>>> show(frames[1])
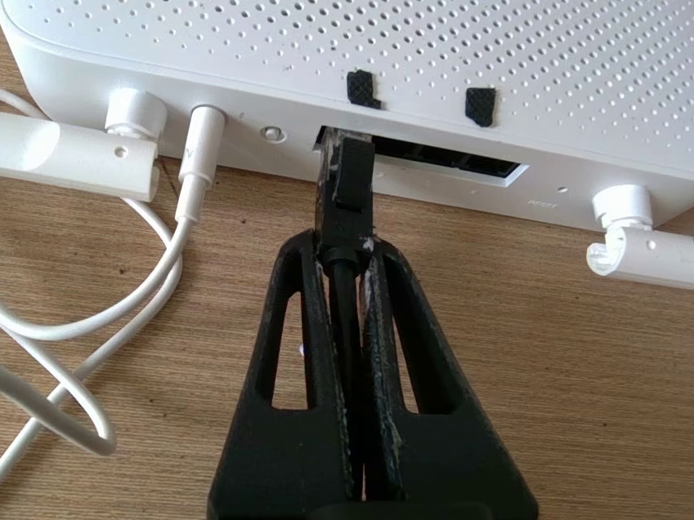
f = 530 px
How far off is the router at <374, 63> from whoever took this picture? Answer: 11.8 cm
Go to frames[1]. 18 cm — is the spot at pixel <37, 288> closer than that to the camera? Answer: Yes
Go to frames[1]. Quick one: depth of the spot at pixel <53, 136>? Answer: 10.2 cm
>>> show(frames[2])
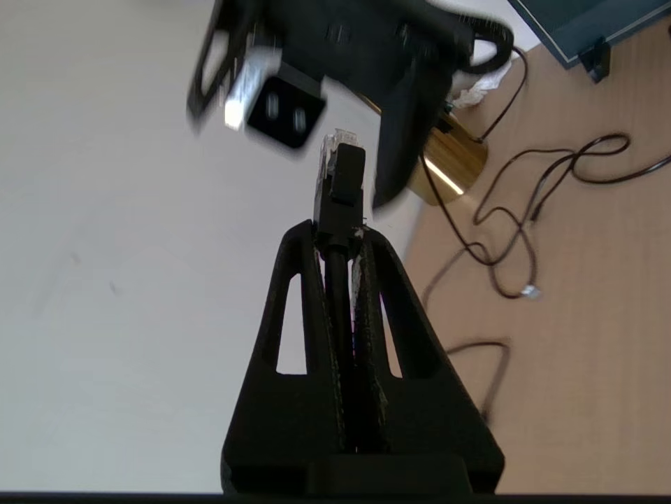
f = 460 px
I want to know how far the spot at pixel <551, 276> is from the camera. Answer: 45.9 cm
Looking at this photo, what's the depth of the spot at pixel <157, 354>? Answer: 45.7 cm
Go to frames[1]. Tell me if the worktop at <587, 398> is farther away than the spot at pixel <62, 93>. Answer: Yes
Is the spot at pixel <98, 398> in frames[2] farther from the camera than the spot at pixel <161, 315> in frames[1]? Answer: Yes
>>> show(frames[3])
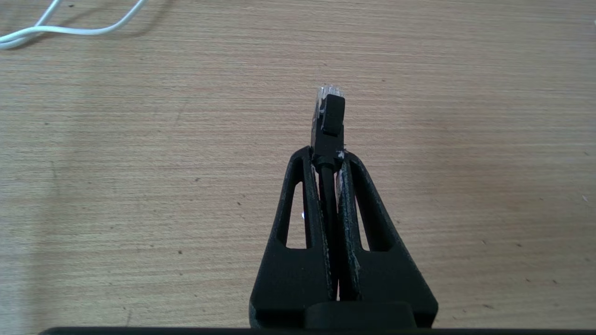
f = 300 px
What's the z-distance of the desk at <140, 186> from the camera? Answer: 15.8 cm
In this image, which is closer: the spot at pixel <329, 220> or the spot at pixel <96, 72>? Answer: The spot at pixel <329, 220>
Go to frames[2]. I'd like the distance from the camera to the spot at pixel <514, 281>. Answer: 49.1 cm
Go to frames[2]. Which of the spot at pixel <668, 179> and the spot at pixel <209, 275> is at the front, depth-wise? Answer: The spot at pixel <668, 179>
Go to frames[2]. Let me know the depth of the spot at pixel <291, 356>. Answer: 54.4 cm
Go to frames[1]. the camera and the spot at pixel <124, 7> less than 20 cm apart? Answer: Yes
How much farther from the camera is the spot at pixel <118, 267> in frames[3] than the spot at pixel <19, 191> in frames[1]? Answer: 2.2 cm
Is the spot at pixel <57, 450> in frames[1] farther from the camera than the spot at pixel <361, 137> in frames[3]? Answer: No
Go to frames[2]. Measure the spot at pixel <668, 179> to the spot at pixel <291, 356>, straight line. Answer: 41.3 cm
